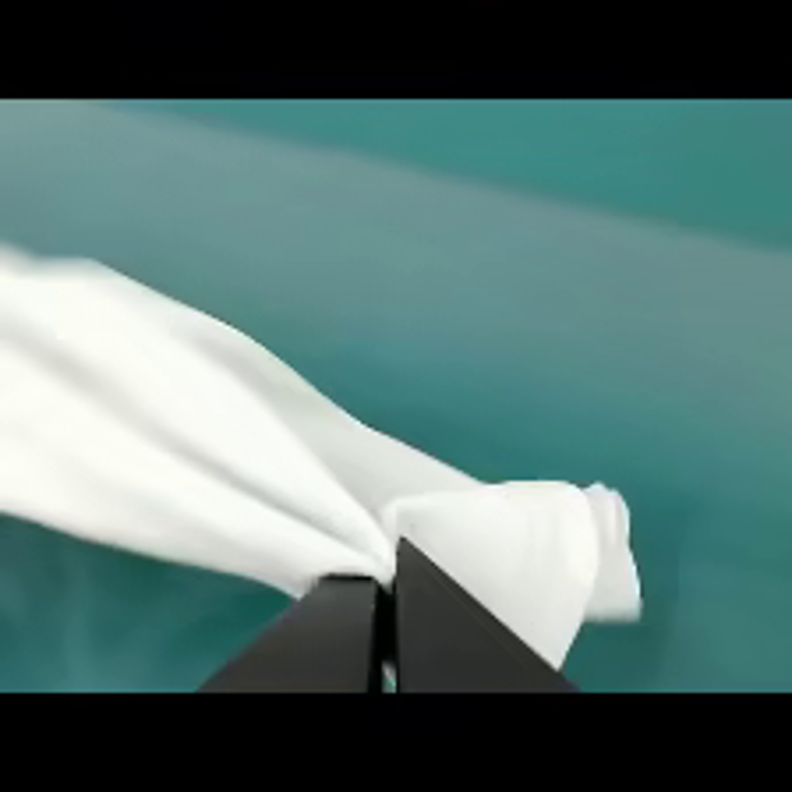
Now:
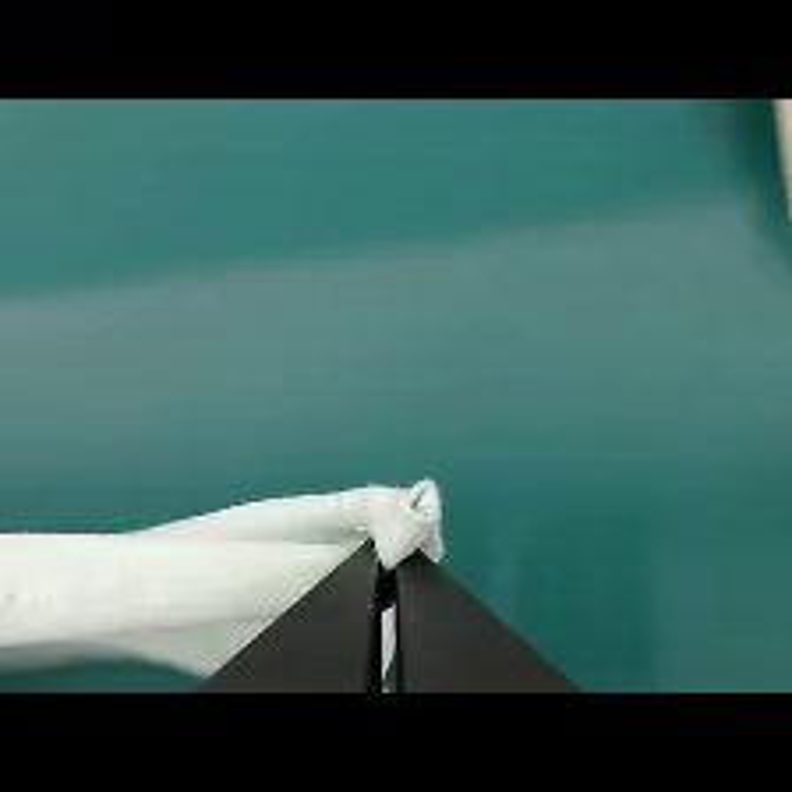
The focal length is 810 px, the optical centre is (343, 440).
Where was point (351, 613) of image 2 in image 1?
on the gripper
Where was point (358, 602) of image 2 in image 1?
on the gripper
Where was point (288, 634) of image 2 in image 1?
on the gripper
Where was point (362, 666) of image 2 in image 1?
on the gripper
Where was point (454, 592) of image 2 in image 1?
on the gripper
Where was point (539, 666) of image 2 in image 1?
on the gripper
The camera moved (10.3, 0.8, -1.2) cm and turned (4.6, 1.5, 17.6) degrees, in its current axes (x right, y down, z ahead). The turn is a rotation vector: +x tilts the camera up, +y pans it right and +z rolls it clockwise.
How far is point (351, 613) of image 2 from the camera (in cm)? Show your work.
In image 1: it moves with the camera, so can't triangulate
Depth ≈ 12.7 cm
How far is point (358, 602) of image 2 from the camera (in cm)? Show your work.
In image 1: it moves with the camera, so can't triangulate
Depth ≈ 13.2 cm
